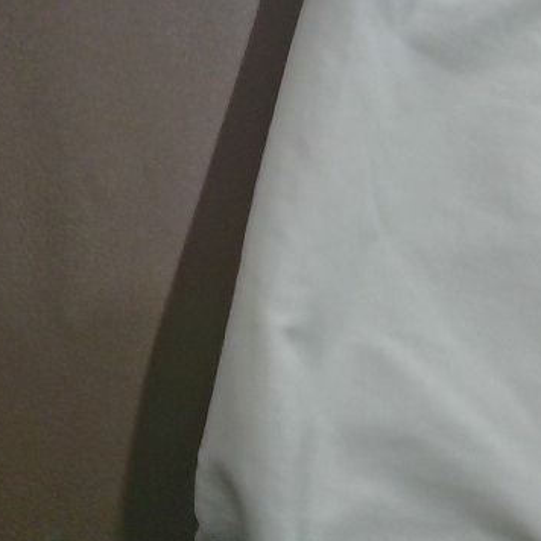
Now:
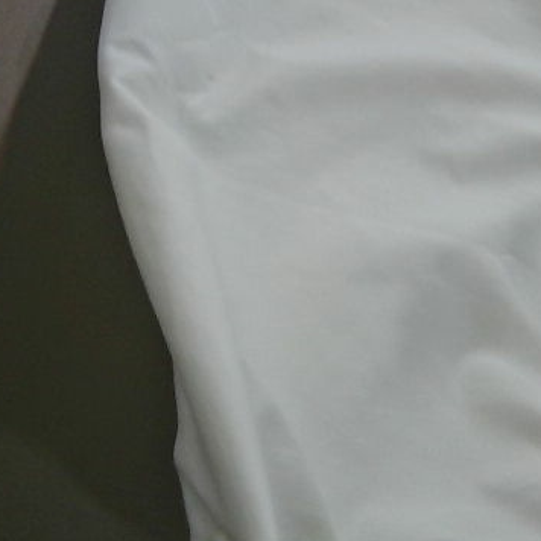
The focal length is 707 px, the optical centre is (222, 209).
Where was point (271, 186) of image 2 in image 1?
out of view
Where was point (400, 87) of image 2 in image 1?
out of view
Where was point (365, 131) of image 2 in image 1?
out of view
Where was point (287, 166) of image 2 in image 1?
out of view
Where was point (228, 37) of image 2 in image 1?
out of view
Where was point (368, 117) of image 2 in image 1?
out of view
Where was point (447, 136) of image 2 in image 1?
out of view
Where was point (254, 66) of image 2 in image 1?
out of view
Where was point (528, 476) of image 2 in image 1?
out of view
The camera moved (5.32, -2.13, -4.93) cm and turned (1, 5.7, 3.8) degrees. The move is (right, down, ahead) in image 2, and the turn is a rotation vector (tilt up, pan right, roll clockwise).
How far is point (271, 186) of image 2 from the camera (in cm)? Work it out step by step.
Same point in image 1: out of view, so can't triangulate
Depth ≈ 26.0 cm
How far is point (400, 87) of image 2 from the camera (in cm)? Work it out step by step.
Same point in image 1: out of view, so can't triangulate
Depth ≈ 29.5 cm
